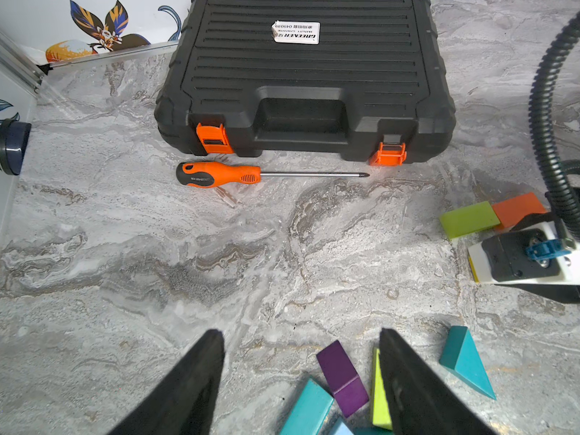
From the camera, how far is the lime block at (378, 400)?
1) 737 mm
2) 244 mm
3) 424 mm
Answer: 2)
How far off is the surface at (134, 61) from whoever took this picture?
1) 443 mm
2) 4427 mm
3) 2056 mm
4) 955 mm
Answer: 1)
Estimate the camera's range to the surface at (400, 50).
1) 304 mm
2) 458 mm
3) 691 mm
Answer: 1)
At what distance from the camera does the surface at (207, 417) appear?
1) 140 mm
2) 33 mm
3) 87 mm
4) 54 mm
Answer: 3)
